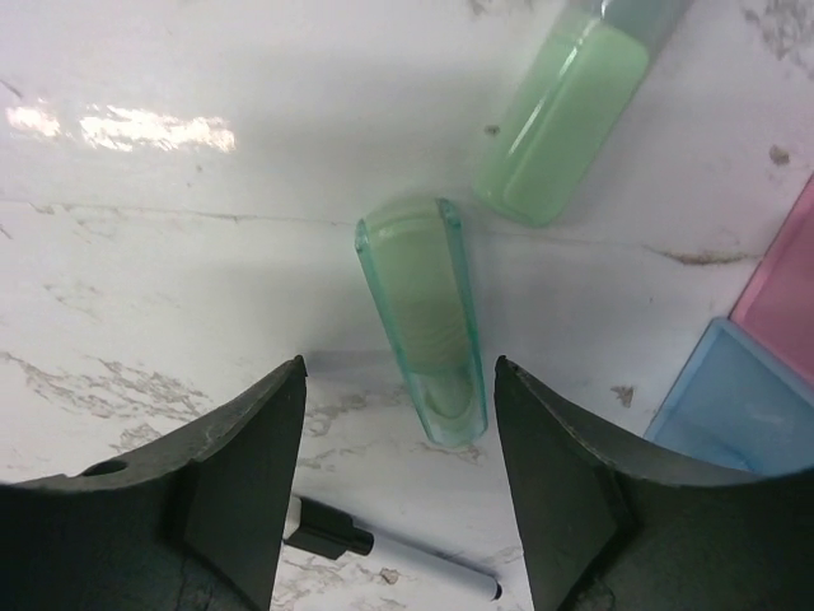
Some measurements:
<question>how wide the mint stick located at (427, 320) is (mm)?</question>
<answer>26 millimeters</answer>
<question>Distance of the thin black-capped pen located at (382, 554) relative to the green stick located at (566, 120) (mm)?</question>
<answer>170 millimeters</answer>
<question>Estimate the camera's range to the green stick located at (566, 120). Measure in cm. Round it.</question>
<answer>11 centimeters</answer>
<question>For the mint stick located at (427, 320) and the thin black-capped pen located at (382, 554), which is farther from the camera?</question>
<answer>the thin black-capped pen</answer>
